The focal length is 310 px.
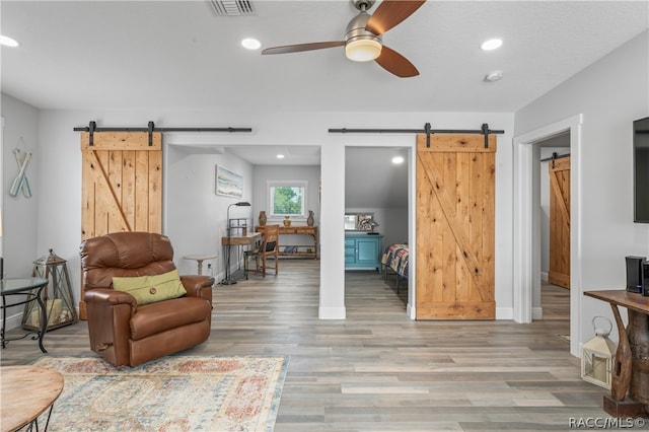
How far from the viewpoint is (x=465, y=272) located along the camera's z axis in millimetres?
3729

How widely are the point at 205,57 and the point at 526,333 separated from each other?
160 inches

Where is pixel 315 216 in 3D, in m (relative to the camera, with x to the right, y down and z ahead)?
(-0.23, 0.01, 8.40)

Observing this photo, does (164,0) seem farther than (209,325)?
No

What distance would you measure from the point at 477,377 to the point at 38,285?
3.67 meters

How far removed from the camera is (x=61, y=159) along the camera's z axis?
3.71 m

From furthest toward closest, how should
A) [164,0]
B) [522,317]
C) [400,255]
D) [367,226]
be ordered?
[367,226], [400,255], [522,317], [164,0]

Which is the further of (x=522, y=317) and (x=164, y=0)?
(x=522, y=317)

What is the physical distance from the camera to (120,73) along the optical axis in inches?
109

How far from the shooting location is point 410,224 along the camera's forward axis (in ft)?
12.8

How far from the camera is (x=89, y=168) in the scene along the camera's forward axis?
3686 millimetres

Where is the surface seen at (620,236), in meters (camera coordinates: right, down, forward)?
(2.24, 0.16, 2.36)

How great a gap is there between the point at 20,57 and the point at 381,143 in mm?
3392

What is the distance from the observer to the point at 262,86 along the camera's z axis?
3062 millimetres

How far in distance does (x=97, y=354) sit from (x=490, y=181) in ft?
14.4

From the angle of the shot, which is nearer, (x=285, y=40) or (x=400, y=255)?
(x=285, y=40)

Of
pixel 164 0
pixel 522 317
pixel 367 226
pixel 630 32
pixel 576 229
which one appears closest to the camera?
pixel 164 0

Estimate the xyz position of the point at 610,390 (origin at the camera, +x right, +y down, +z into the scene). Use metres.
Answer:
(1.92, 1.17, 2.09)

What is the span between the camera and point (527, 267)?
11.9 ft

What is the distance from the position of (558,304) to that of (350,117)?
3.85 metres

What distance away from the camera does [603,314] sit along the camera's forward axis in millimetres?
2498

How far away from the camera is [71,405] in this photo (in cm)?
202

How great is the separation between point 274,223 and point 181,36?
643cm
